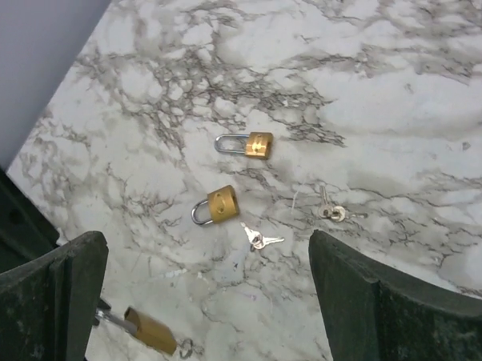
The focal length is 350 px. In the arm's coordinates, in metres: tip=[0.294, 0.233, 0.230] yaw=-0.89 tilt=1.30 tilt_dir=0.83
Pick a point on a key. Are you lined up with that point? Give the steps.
Key: pixel (260, 238)
Spot straight below the gripper: (321, 291)
Offset right in the image ≈ -0.057 m
Offset up in the image ≈ 0.059 m
Image right, in the arm's axes = (cos(yaw), sin(yaw)) = (cos(-0.89), sin(-0.89)) = (0.629, -0.777)
Image up, in the arm's axes = (-sin(yaw), cos(yaw)) = (0.777, 0.629)
Move = offset right × image right + offset up × image up = -0.057 × (0.629, -0.777) + 0.059 × (0.777, 0.629) = (0.010, 0.081) m
New position = tip + move = (0.294, 0.233) + (0.010, 0.081) = (0.304, 0.314) m
Distance to move = √(0.010² + 0.081²) = 0.082 m
Lined up (within 0.02 m)? 0.082 ≥ 0.02, so no
